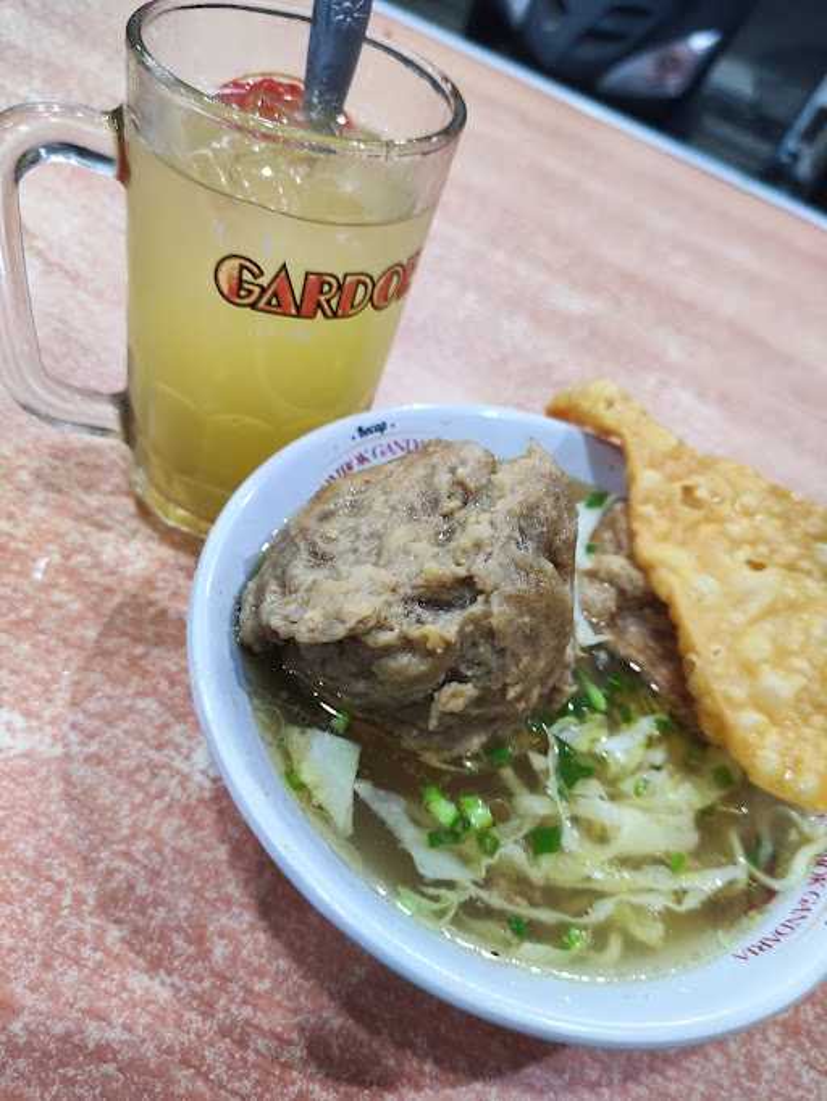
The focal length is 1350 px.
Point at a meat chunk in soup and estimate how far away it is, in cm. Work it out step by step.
Pixel: (425, 593)
Edge pixels: (241, 635), (570, 560)
Span in pixels = √((570 - 241)² + (635 - 560)²) = 337 px
Physical span ≈ 8.1 cm
Depth = focal length · physical span / span in pixels = 1350 · 8.1 / 337 = 32.4 cm
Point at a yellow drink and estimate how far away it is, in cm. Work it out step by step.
Pixel: (254, 307)
Edge pixels: (170, 520), (309, 159)
Span in pixels = √((309 - 170)² + (520 - 159)²) = 387 px
Physical span ≈ 10.3 cm
Depth = focal length · physical span / span in pixels = 1350 · 10.3 / 387 = 35.9 cm
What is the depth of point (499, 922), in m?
0.326
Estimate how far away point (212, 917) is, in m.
0.323
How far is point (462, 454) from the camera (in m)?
0.336
